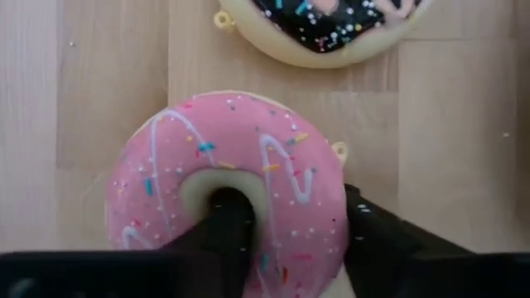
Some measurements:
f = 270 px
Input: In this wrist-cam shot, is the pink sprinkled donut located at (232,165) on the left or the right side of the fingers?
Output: left
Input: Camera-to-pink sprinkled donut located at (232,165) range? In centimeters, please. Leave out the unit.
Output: 7.5
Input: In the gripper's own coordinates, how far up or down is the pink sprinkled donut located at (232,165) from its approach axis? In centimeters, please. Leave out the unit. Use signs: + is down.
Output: -2.5
